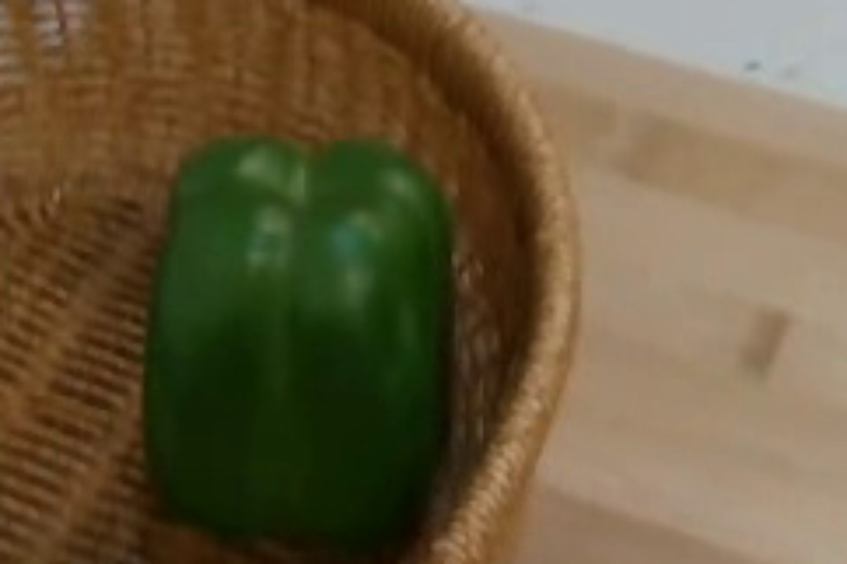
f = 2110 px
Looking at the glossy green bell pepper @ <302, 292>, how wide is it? Just about 6.5 cm.
